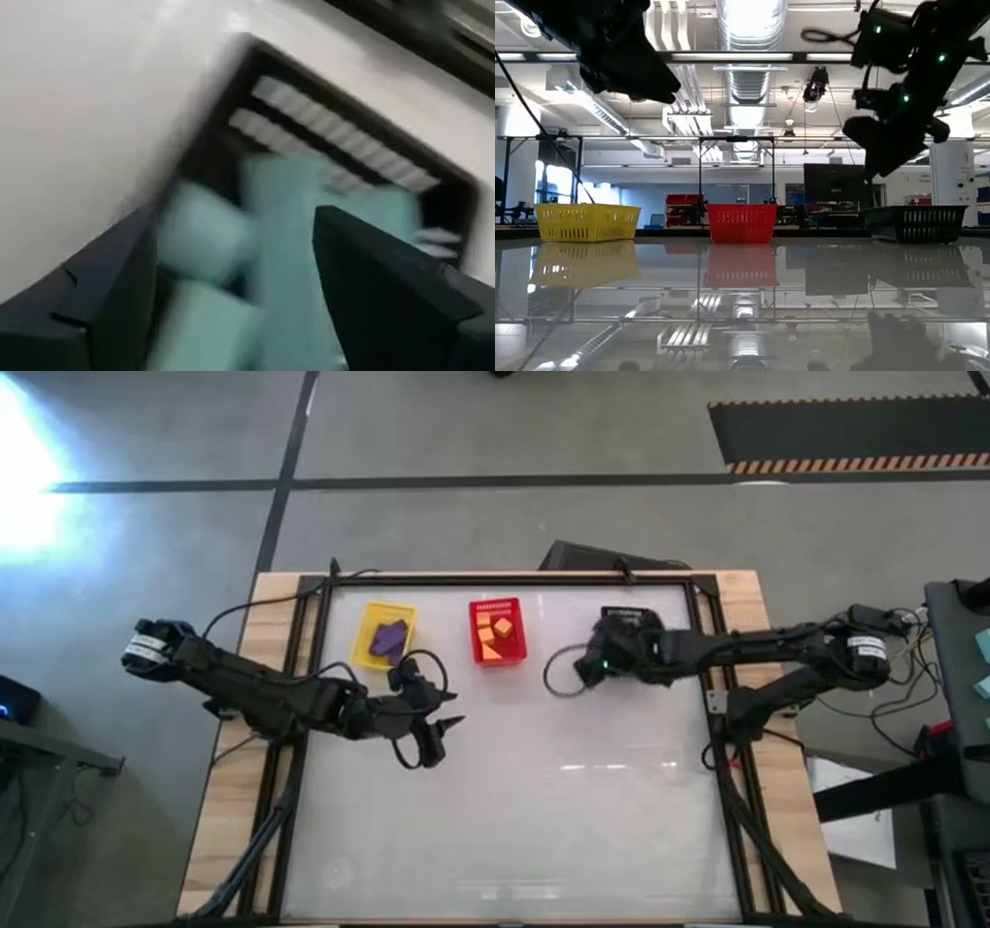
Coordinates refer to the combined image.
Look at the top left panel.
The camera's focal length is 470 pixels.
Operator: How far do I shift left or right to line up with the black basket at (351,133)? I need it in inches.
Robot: 1.9 to the right
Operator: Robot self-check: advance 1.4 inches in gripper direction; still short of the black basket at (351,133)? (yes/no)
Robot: Yes
